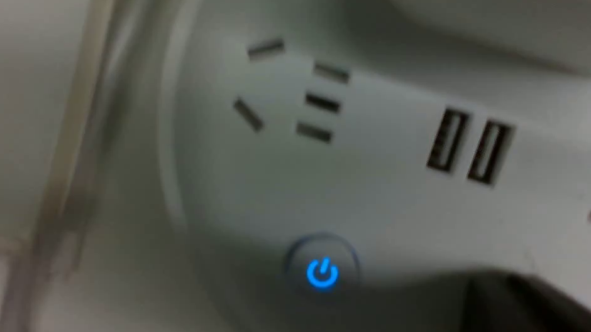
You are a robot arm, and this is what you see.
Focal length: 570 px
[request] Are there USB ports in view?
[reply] Yes, there are
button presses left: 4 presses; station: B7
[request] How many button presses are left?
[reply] 4 presses
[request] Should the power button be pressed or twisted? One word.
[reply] Pressed
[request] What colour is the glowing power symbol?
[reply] Bright blue
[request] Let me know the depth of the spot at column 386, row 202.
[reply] Approx. 119 millimetres.
